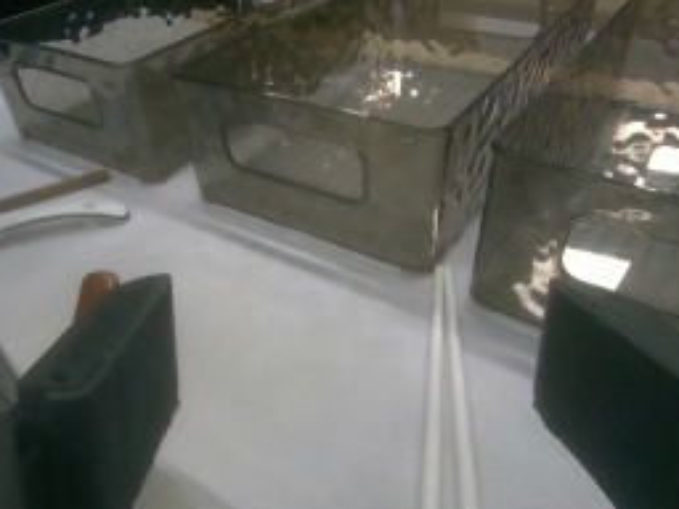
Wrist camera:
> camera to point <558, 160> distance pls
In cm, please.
32.1 cm
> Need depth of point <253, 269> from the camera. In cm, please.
28.8 cm
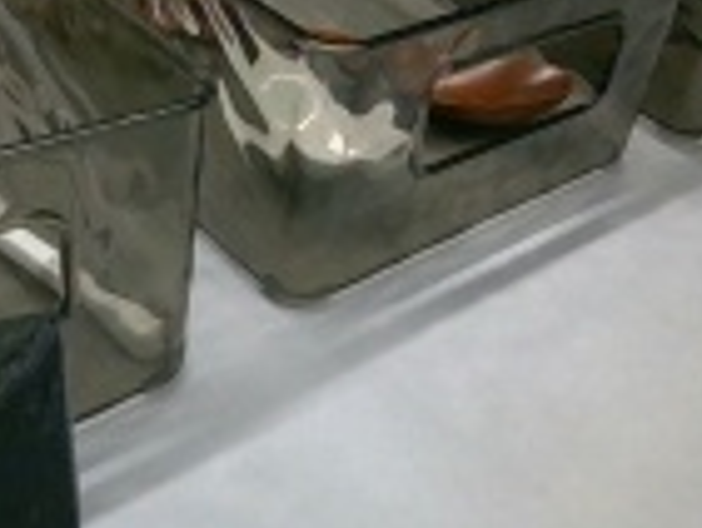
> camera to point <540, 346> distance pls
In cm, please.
28.3 cm
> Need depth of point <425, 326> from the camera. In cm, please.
28.3 cm
